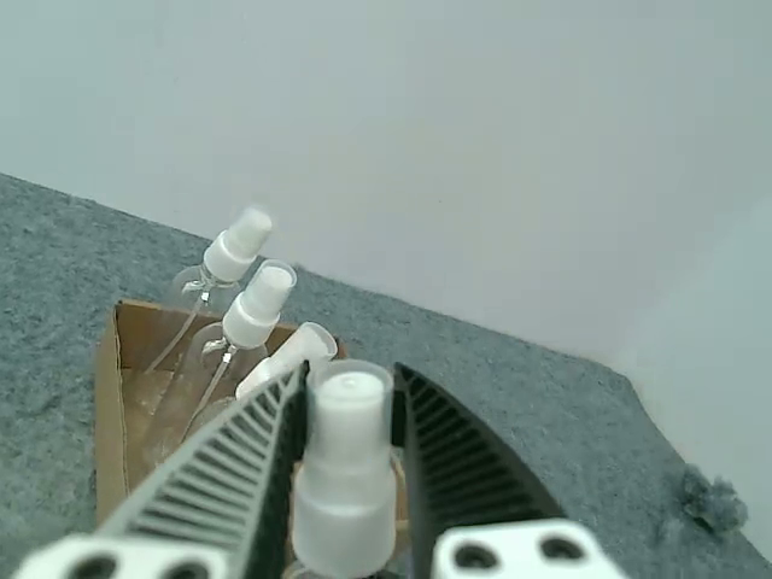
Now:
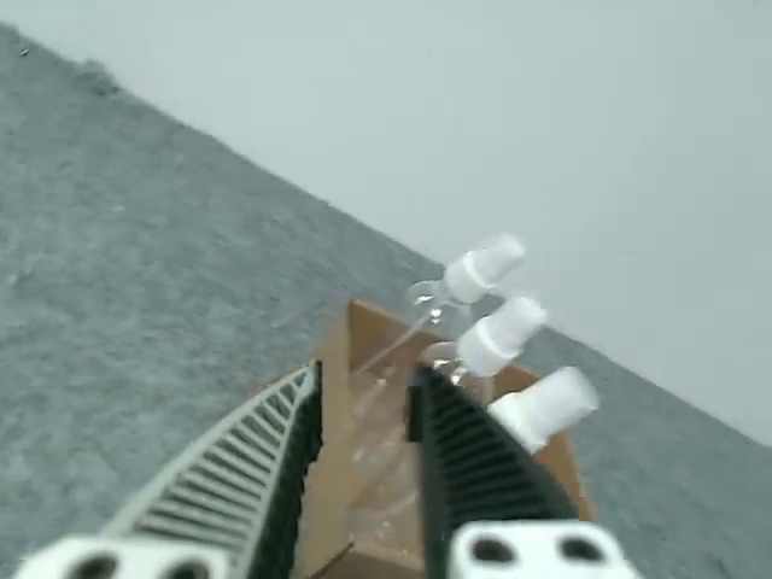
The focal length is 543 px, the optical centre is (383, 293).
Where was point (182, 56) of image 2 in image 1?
out of view
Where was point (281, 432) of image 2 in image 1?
on the gripper
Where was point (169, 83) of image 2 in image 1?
out of view
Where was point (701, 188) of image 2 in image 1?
[448, 138]
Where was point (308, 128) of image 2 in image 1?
[47, 123]
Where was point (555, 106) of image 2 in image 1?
[305, 76]
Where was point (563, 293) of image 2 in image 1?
[356, 252]
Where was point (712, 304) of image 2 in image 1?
[479, 238]
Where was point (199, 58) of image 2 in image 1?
out of view
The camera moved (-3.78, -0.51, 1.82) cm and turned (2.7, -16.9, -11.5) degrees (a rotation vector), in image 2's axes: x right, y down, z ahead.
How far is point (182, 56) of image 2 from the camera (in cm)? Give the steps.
In image 1: out of view, so can't triangulate
Estimated depth ≈ 50.8 cm
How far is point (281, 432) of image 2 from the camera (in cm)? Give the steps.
In image 1: it moves with the camera, so can't triangulate
Estimated depth ≈ 10.4 cm
